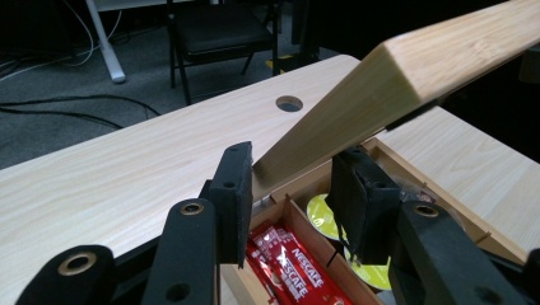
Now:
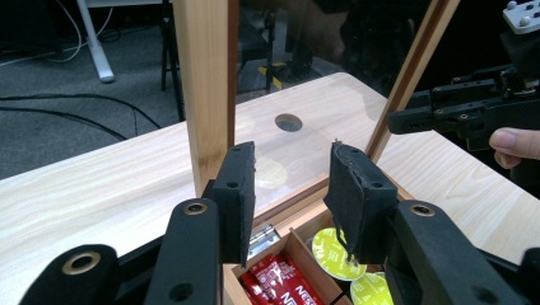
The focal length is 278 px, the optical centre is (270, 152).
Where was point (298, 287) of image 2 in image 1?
[294, 250]
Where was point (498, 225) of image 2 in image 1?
[505, 195]
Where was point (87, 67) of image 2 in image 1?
[100, 70]
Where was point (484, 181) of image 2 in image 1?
[491, 153]
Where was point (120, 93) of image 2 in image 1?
[131, 92]
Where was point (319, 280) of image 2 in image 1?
[315, 243]
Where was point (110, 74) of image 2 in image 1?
[121, 75]
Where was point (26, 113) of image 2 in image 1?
[45, 116]
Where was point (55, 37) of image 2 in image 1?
[68, 42]
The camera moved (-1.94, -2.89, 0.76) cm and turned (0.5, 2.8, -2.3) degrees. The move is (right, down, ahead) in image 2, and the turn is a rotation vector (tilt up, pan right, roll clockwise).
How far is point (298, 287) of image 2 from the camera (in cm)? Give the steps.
Same point in image 1: (294, 250)
Lens distortion: small
Corrected for the turn = (294, 250) rotated by (-0.5, -2.8, 2.3) degrees = (276, 253)
Disparity in y = 253 - 287 = -34 px
Pixels from centre = 253 - 152 = 101 px
Depth = (focal length * move down - pixels from centre * move ahead) / disparity = (278 * (-2.89) - 101 * 0.76) / (-34) = (-803.42 - 76.76) / (-34) = -880.18 / (-34) = 25.9 cm
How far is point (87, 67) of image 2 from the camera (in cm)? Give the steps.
Same point in image 1: (100, 70)
Lens distortion: small
Corrected for the turn = (100, 70) rotated by (-0.5, -2.8, 2.3) degrees = (85, 63)
Disparity in y = 63 - 67 = -4 px, too small to triangulate
Estimated depth ~ 157.4 cm
